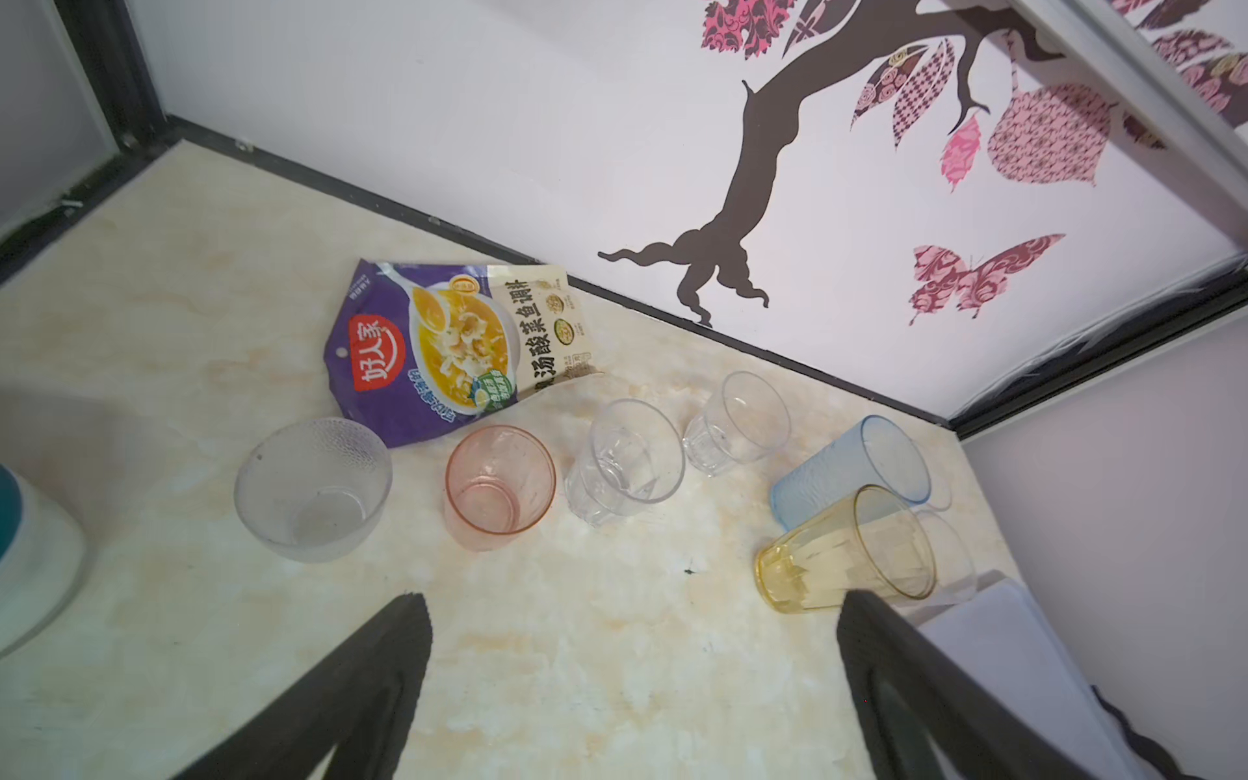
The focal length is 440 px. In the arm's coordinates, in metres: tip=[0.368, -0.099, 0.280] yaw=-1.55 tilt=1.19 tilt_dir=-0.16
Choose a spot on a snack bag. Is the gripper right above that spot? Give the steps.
Snack bag: at (448, 342)
Where the gripper would land: (458, 710)
Gap right in the image ≈ -0.070 m
Gap up in the image ≈ 0.257 m
Image right, in the arm's axes = (cos(yaw), sin(yaw)) = (cos(-1.55), sin(-1.55)) = (0.021, -1.000)
Image up, in the arm's axes = (-sin(yaw), cos(yaw)) = (1.000, 0.021)
Move = gap right * image right + gap up * image up = -0.070 * (0.021, -1.000) + 0.257 * (1.000, 0.021) = (0.256, 0.075) m
New position = tip + move = (0.368, -0.099) + (0.256, 0.075) = (0.624, -0.024) m
Distance to move = sqrt(0.256^2 + 0.075^2) = 0.267 m
Lined up (within 0.02 m)? 0.267 >= 0.02, so no
